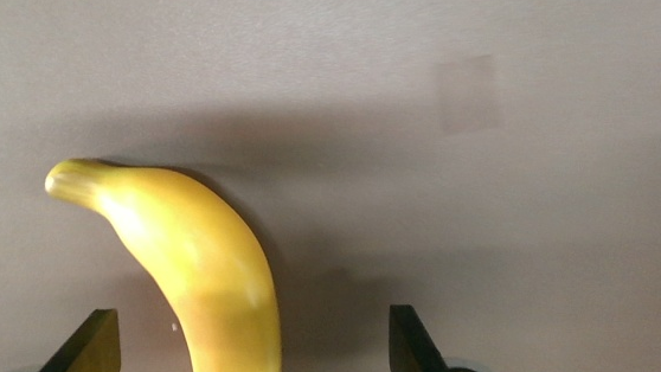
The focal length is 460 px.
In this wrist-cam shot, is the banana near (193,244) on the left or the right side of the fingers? left
